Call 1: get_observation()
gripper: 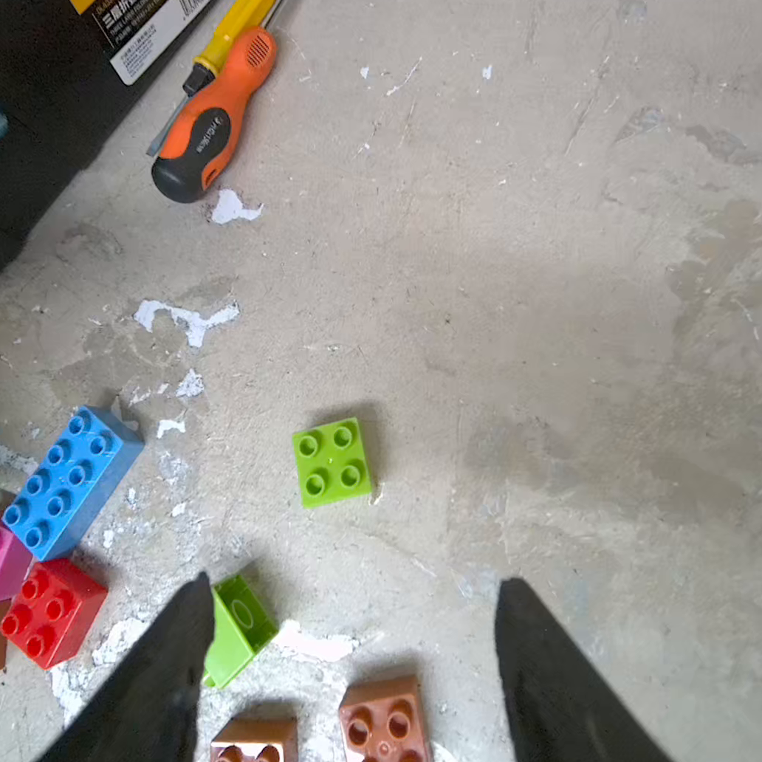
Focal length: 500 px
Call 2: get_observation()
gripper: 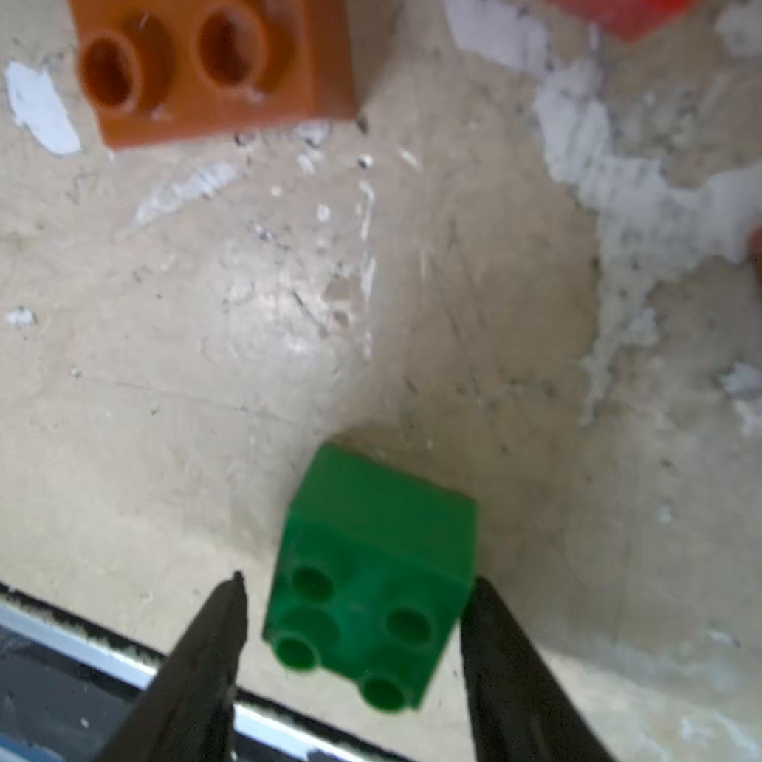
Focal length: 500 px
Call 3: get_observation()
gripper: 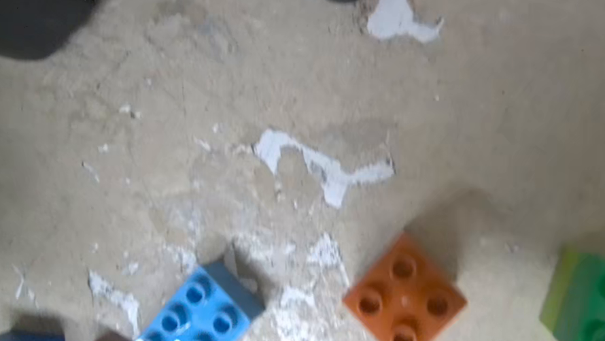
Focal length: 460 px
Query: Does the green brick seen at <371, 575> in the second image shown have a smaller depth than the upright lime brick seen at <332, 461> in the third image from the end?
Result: yes
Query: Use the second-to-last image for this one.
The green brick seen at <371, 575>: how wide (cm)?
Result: 3.1
